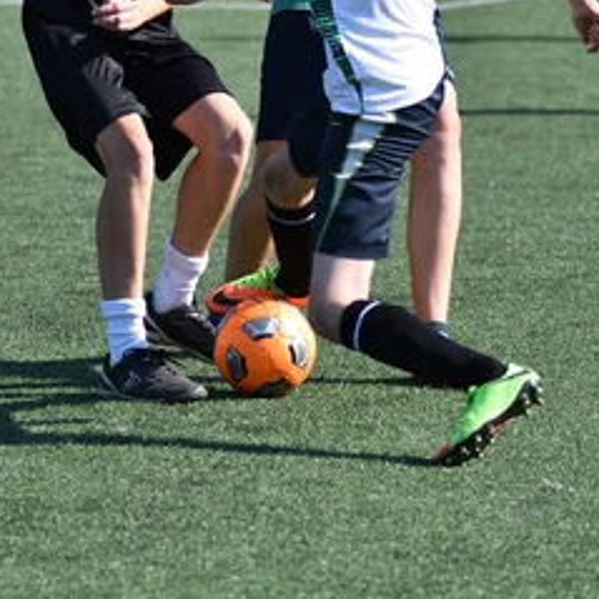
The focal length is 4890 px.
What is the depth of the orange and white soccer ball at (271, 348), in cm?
1178.9
